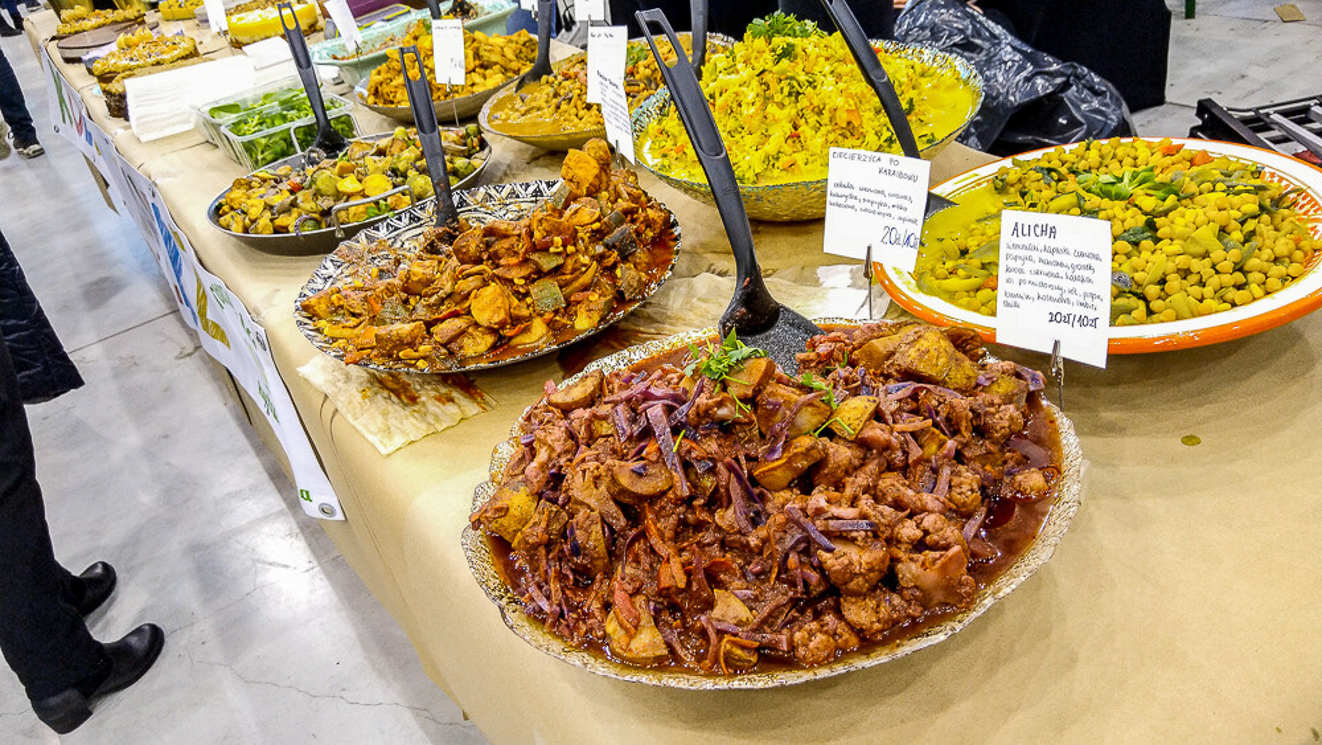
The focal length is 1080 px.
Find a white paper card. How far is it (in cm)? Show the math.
Pixel: (1055, 285)
Edges: (1042, 213), (1071, 359)
Apparent size = √((1071 - 1042)² + (359 - 213)²) = 149 px
Real size ≈ 11.8 cm
Distance = focal length × real size / apparent size = 1080 × 11.8 / 149 = 85.5 cm
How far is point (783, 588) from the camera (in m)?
0.749
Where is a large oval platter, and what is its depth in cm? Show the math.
Pixel: (764, 679)
Edges: (473, 573), (1055, 547)
Apparent size = √((1055 - 473)² + (573 - 547)²) = 583 px
Real size ≈ 40.3 cm
Distance = focal length × real size / apparent size = 1080 × 40.3 / 583 = 74.7 cm
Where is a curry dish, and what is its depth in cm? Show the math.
Pixel: (772, 498)
Edges: (495, 545), (1058, 450)
Apparent size = √((1058 - 495)² + (545 - 450)²) = 571 px
Real size ≈ 41.7 cm
Distance = focal length × real size / apparent size = 1080 × 41.7 / 571 = 78.9 cm
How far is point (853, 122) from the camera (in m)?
1.201
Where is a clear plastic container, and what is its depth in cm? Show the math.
Pixel: (284, 135)
Edges: (226, 154), (352, 115)
Apparent size = √((352 - 226)² + (154 - 115)²) = 132 px
Real size ≈ 21.1 cm
Distance = focal length × real size / apparent size = 1080 × 21.1 / 132 = 172.6 cm
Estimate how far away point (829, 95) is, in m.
1.204
